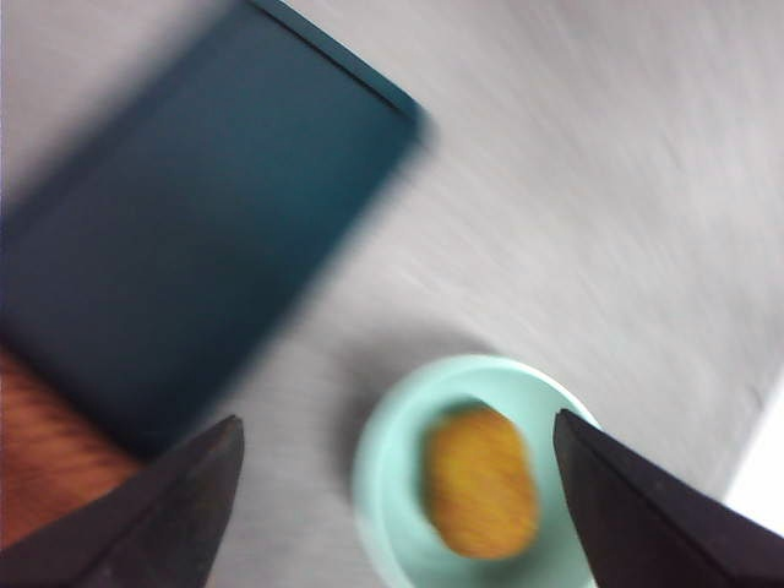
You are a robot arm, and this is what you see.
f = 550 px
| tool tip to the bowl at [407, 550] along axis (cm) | 13.0 |
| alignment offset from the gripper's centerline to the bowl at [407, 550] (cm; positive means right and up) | 0.2, -16.6 |
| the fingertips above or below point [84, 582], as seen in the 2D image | above |
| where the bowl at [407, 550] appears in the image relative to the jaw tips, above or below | below |
